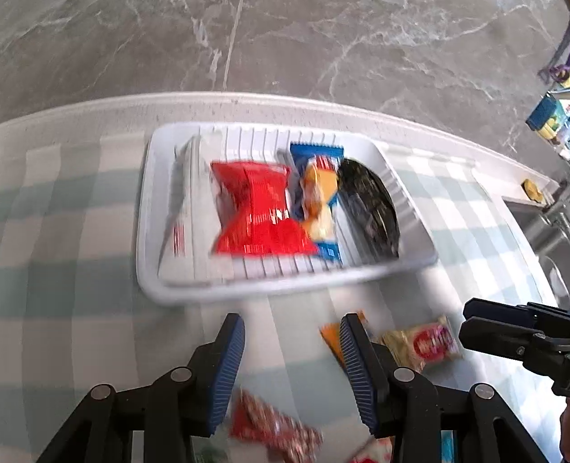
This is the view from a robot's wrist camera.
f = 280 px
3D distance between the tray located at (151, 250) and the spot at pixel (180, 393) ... 0.147 m
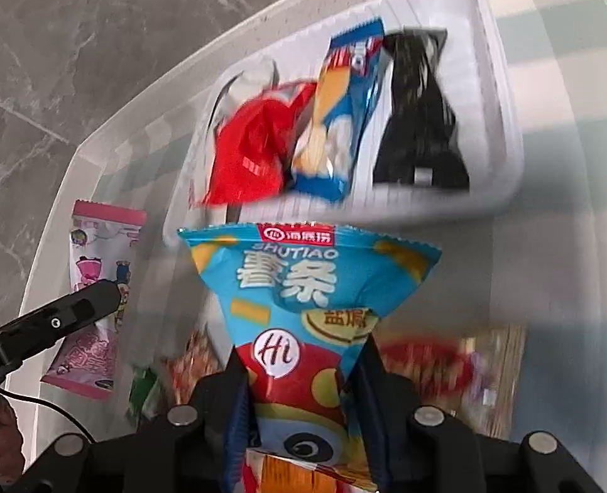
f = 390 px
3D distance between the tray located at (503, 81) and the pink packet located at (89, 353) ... 0.265 m
